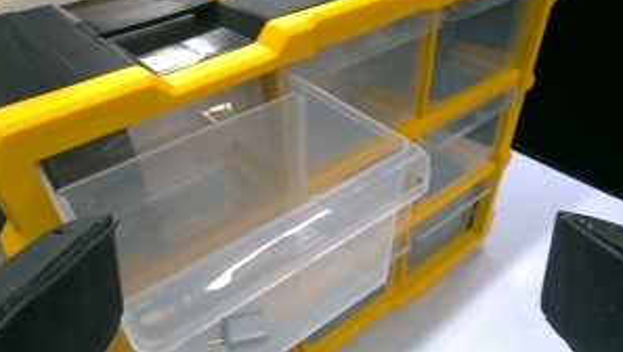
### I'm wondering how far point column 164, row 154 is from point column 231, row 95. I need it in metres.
Around 0.05 meters

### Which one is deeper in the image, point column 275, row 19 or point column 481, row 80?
Point column 481, row 80

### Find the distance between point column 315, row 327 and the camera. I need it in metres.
Around 0.20 meters

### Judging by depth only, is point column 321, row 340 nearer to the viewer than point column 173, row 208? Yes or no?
No

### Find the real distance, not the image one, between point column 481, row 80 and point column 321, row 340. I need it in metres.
Around 0.26 meters

